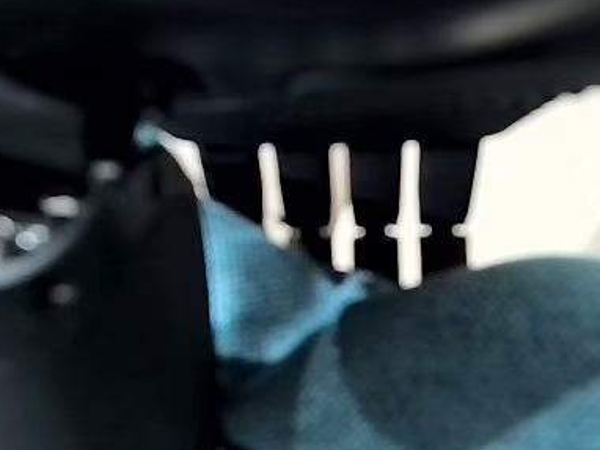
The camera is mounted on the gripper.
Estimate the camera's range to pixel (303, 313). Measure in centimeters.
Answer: About 9.5 cm.
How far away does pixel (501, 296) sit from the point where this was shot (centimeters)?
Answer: 8.3 cm from the camera.
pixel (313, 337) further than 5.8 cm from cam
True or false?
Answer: True.
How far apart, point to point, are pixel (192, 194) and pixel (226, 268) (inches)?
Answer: It's about 1.0 in.
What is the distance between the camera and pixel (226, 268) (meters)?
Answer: 0.098 m, roughly.
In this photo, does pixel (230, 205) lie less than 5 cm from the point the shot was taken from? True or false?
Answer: False.
